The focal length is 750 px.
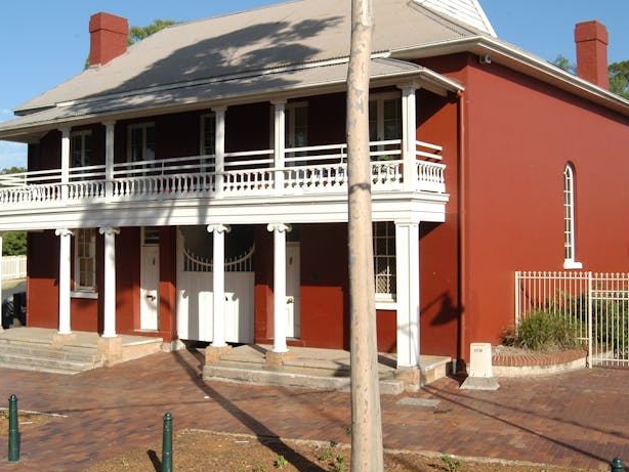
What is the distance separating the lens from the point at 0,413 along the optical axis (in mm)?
12536

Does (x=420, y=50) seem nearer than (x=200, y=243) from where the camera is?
Yes

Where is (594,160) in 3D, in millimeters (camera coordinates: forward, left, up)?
(20088, -7504, 2031)

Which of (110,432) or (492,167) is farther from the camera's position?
(492,167)

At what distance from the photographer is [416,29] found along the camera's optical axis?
16.1 m

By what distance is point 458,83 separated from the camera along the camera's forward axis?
48.4ft

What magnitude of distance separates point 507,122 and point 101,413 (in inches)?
399

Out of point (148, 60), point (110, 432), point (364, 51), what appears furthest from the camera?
point (148, 60)

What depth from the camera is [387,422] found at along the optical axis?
1097 cm

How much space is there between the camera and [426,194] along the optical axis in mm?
13868

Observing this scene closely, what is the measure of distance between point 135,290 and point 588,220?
11.9 meters

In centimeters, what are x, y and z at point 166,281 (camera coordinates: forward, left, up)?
(1861, 367, -112)

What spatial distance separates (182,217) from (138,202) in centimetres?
125

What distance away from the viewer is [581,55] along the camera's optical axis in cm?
2130

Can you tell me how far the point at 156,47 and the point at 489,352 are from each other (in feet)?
47.5

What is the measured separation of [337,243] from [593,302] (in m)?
5.78

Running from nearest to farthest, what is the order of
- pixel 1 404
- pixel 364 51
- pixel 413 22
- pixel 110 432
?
pixel 364 51 < pixel 110 432 < pixel 1 404 < pixel 413 22

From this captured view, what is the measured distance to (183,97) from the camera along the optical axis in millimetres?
16009

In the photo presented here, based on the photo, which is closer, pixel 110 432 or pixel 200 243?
pixel 110 432

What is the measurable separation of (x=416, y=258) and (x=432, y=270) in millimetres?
1751

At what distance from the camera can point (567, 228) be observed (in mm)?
18932

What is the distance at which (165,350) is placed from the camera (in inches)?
721

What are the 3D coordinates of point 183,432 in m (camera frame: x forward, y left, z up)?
(10.74, 1.87, -2.81)
